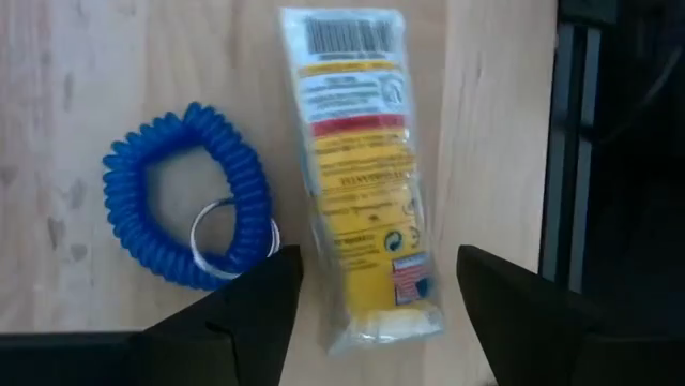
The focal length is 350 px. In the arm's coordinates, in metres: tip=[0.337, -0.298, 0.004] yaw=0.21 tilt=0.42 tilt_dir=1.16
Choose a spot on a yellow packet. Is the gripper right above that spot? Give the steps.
Yellow packet: pixel (362, 172)
Spot straight below the gripper: (377, 257)
Offset right in the image ≈ -0.009 m
Offset up in the image ≈ 0.025 m
Image right, in the arm's axes = (cos(yaw), sin(yaw)) = (cos(0.21), sin(0.21)) = (0.978, 0.208)
Image up, in the arm's axes = (-sin(yaw), cos(yaw)) = (-0.208, 0.978)
Move = offset right × image right + offset up × image up = -0.009 × (0.978, 0.208) + 0.025 × (-0.208, 0.978) = (-0.014, 0.023) m
New position = tip + move = (0.337, -0.298) + (-0.014, 0.023) = (0.323, -0.275) m
Length of the move = √((-0.014)² + 0.023²) = 0.027 m
Lined up (within 0.02 m)? 0.027 ≥ 0.02, so no
